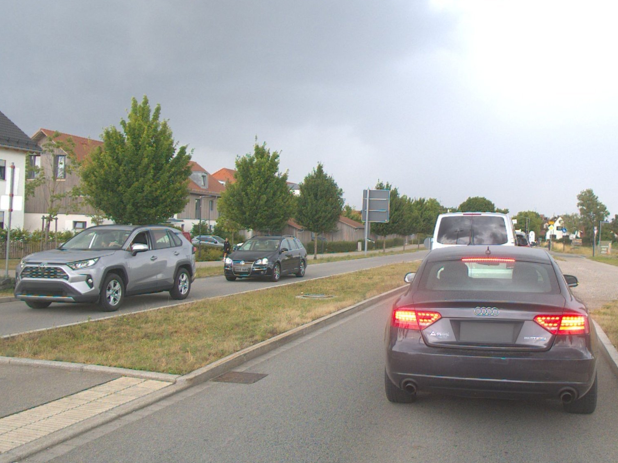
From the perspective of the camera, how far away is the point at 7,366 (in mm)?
7491

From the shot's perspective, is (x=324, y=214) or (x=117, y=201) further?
(x=324, y=214)

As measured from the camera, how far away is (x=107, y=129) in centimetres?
2726

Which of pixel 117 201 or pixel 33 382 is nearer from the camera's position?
pixel 33 382

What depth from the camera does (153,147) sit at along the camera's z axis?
27784 millimetres

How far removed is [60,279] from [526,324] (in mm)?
9492

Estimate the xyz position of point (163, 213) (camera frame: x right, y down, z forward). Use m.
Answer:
(-5.96, -0.70, 27.40)

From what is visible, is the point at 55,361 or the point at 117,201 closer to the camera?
the point at 55,361

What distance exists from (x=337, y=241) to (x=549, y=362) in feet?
238

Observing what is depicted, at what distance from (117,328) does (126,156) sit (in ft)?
58.1

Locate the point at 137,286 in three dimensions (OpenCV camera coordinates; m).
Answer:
(-3.52, 1.08, 13.75)

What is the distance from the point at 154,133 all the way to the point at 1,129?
18094mm

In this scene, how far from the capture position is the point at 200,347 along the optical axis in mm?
8497

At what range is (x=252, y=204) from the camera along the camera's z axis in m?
37.9

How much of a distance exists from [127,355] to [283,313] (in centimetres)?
450

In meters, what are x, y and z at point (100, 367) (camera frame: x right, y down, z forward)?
(-2.24, 1.39, 7.23)

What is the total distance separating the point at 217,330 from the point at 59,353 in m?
2.34

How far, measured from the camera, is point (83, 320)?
38.7ft

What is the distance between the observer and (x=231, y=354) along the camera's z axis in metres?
8.17

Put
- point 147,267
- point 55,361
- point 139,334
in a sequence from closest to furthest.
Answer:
point 55,361 < point 139,334 < point 147,267

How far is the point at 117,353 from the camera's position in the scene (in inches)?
309

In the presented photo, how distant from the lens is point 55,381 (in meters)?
6.82

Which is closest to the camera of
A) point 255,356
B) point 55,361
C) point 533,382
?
point 533,382
